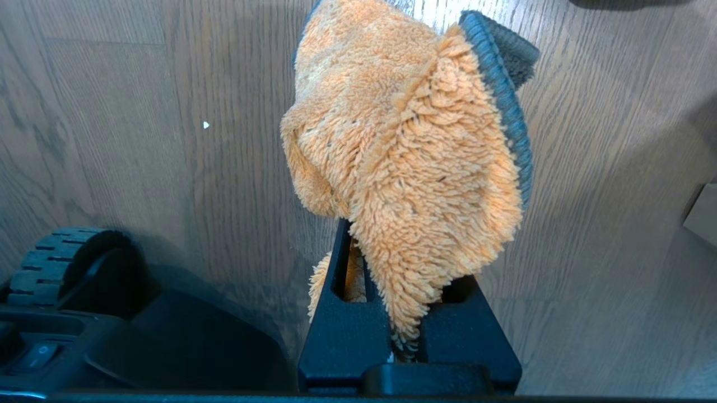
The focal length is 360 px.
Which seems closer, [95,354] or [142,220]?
[95,354]

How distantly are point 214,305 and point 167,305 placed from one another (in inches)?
2.41

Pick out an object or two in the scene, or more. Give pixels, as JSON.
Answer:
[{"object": "orange cloth", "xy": [408, 151]}]

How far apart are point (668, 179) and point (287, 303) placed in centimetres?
51.1

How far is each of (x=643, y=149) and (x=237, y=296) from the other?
54.9 cm

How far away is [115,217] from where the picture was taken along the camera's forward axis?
1.530 ft

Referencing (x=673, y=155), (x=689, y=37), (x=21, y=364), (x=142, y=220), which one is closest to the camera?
(x=21, y=364)

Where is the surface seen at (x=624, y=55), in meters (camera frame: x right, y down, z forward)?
(0.274, -0.149, 0.371)

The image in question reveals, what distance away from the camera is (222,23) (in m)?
0.364

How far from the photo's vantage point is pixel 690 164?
16.27 inches

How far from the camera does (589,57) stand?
14.66 inches

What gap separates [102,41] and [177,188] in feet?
0.568

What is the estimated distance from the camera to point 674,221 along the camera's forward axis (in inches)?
17.47

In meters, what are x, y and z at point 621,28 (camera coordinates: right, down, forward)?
(0.263, -0.172, 0.360)

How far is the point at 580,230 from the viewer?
453 mm

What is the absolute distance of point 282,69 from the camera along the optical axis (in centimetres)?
38.2

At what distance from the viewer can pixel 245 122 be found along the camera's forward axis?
408 mm

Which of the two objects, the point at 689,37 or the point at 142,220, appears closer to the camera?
the point at 689,37
